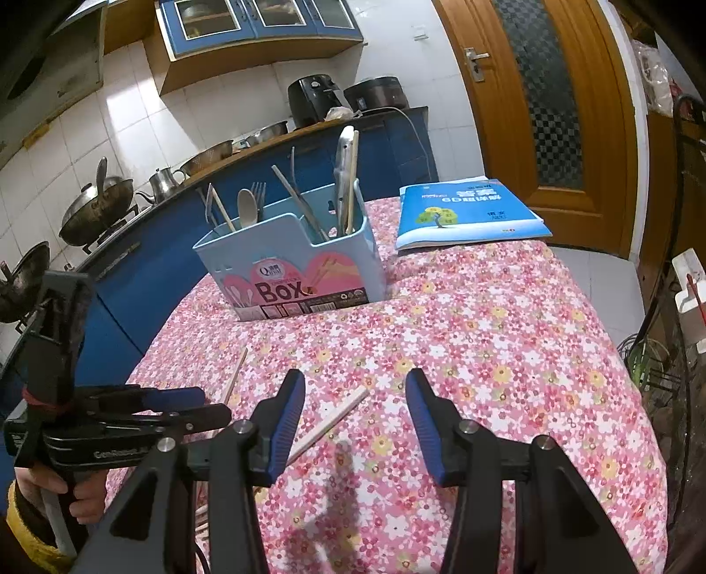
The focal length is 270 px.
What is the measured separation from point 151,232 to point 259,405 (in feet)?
2.205

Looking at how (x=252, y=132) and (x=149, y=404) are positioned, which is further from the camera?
(x=252, y=132)

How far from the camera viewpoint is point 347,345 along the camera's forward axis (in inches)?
8.72

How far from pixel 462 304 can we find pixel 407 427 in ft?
0.376

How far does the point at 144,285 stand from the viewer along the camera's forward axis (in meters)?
0.535

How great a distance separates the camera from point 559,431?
0.353ft

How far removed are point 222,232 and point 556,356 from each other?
14.29 inches

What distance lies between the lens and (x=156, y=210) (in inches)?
19.88

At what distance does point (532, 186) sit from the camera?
1005 millimetres

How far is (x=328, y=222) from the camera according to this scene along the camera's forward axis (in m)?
0.278

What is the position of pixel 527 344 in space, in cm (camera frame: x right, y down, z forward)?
(12.2, 2.6, 16.1)

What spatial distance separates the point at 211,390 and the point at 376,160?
1.079 m

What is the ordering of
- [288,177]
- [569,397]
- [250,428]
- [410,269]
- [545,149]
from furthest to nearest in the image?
[545,149] → [288,177] → [410,269] → [569,397] → [250,428]

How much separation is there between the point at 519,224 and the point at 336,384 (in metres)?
0.282

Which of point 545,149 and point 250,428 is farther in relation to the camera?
point 545,149

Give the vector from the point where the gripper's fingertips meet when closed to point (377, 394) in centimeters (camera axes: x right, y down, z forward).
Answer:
(1.5, 2.3, 4.7)

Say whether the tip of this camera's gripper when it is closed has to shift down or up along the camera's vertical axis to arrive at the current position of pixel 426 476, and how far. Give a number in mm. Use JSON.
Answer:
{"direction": "down", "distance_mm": 55}

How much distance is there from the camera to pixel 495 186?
41.4 cm

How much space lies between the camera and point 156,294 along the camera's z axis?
565 millimetres

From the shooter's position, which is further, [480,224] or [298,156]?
[298,156]

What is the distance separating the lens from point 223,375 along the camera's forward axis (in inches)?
9.47

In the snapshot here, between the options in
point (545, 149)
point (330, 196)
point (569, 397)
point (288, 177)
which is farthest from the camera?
point (545, 149)

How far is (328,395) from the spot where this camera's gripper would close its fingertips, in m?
0.068

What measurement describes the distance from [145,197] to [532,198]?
172.7 centimetres

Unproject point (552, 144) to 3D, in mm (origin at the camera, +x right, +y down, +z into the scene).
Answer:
(909, -742, 815)

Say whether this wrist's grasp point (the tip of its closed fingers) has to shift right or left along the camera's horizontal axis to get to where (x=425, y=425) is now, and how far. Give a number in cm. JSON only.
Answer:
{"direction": "right", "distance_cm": 2.5}

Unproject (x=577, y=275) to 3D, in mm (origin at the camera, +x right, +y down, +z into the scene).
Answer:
(1028, -146, 924)
